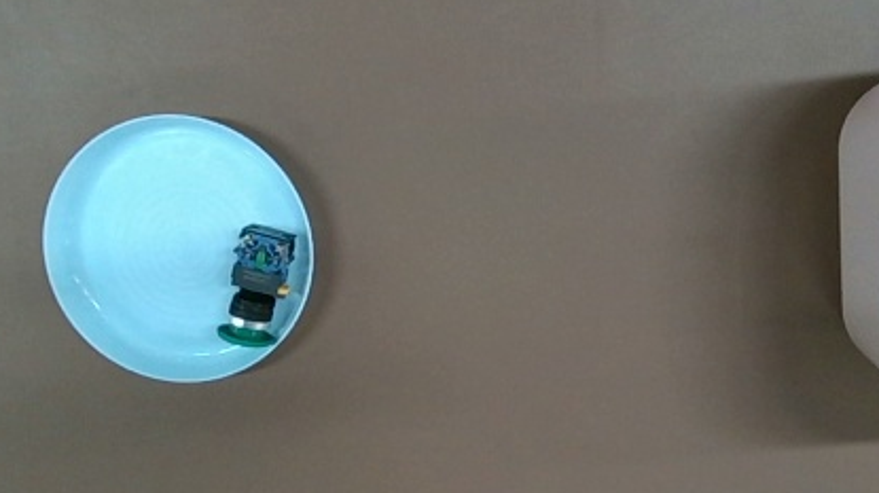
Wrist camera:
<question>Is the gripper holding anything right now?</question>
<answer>No grasp is visible in the photo, and nothing in view is clearly being held.</answer>
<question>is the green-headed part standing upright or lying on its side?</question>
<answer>It's lying on its side.</answer>
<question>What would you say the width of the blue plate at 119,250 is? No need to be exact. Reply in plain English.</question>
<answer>19 cm or so.</answer>
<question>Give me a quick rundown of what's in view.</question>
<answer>A round, pale blue-white plate sits on a plain brown surface, with a push-button switch that has a green head and a dark body lying on it near the right rim. A pale rounded object is partly visible at the right edge of the photo. The rest of the surface is bare.</answer>
